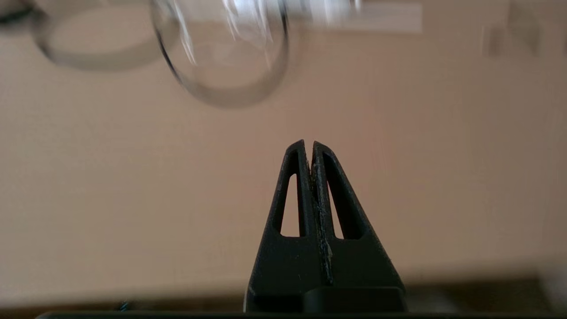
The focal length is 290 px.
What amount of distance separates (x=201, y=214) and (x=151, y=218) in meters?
0.051

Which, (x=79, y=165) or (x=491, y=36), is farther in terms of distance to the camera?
(x=491, y=36)

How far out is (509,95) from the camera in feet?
1.272

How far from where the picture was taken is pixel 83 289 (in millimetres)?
267

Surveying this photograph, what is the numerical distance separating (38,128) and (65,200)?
3.88 inches

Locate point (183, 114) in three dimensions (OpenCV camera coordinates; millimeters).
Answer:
(-124, -62, 354)

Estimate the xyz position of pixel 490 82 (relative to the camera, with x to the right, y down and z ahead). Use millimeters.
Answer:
(289, -115, 398)

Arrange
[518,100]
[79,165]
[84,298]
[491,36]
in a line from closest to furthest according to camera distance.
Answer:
[84,298] → [79,165] → [518,100] → [491,36]

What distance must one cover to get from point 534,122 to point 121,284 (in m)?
0.513

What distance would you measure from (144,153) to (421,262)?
0.319m

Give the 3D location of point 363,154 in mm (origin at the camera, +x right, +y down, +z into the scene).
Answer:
(93, -11, 336)

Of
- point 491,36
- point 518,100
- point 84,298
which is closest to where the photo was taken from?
point 84,298

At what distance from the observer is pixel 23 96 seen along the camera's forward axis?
339 mm

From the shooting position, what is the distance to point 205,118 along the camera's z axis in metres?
0.353

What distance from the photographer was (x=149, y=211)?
0.298 meters

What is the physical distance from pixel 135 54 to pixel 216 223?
26.4 centimetres

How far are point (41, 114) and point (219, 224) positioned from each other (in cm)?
25.2

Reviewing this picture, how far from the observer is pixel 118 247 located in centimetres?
28.2

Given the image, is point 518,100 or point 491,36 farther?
point 491,36

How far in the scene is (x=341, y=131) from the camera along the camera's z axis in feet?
1.154

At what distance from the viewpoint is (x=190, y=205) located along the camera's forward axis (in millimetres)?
302

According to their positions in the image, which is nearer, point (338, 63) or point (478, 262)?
point (478, 262)

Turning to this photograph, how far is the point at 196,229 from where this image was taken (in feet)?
0.958
